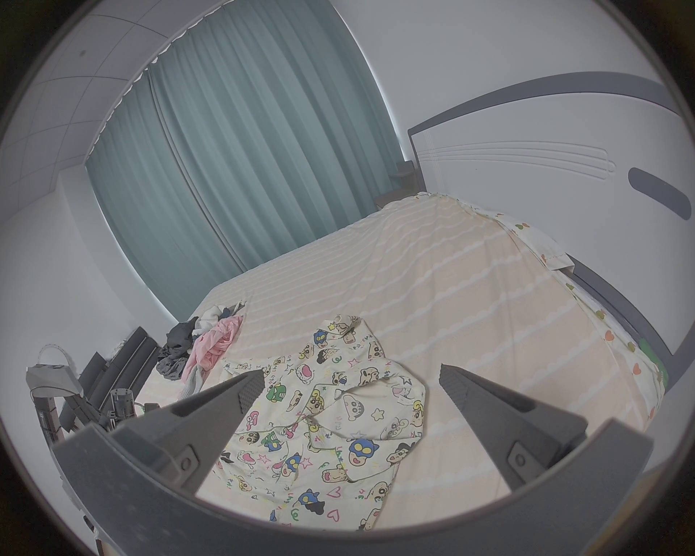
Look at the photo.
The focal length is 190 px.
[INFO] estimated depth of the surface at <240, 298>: 104 cm
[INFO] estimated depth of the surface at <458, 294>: 35 cm
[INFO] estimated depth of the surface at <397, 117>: 103 cm
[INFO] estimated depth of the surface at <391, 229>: 73 cm
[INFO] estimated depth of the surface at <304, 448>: 27 cm
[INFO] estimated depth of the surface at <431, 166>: 92 cm
